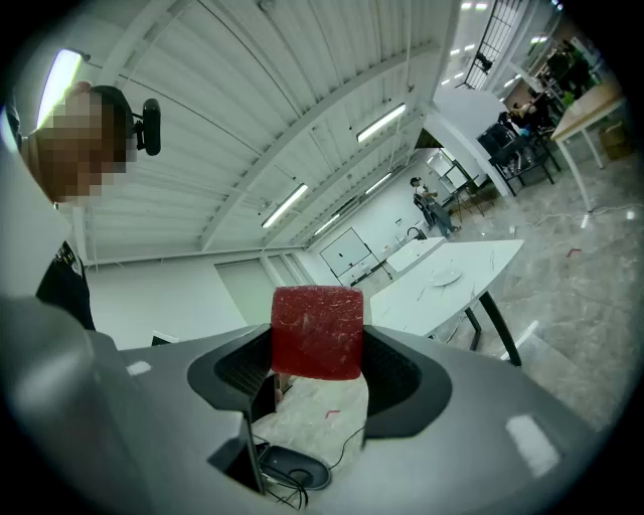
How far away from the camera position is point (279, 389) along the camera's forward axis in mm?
1658

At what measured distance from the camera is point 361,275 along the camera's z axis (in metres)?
5.103

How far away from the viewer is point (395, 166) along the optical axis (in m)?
4.629

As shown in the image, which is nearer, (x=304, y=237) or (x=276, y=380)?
(x=276, y=380)

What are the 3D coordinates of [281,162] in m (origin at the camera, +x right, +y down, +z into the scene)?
(-0.648, -1.486, 2.244)

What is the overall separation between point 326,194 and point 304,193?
2.870ft

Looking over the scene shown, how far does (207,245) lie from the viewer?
2.424m

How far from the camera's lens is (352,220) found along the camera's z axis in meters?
5.251

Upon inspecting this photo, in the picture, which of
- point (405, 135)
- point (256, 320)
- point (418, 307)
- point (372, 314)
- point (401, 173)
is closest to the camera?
point (418, 307)

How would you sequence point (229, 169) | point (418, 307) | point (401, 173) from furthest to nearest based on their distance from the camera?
point (401, 173) > point (229, 169) > point (418, 307)

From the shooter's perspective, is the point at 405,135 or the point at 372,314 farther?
the point at 405,135

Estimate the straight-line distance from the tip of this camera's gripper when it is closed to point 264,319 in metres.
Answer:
3.588

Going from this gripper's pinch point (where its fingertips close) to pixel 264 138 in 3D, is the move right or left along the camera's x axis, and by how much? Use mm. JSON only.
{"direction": "left", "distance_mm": 740}

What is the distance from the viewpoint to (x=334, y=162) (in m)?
3.126

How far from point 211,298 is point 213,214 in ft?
4.768

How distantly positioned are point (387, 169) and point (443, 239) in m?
3.935

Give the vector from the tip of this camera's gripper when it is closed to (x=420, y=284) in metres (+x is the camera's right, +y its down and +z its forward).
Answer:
(0.562, 0.123, 0.645)

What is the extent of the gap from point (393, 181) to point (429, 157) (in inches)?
66.60

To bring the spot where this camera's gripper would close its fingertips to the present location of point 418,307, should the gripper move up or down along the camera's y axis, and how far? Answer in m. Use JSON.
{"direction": "down", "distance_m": 0.189}

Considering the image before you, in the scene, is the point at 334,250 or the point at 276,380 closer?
the point at 276,380

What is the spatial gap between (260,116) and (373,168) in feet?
13.874

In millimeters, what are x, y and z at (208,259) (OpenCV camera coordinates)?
(-2316, 132, 2732)

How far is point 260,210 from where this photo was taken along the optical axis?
2.996 m

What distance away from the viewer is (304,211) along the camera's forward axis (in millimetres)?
3952

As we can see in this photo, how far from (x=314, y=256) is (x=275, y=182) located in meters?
3.159

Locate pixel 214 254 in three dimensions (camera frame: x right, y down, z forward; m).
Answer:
(-2.310, 0.051, 2.928)

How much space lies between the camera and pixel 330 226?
5167 mm
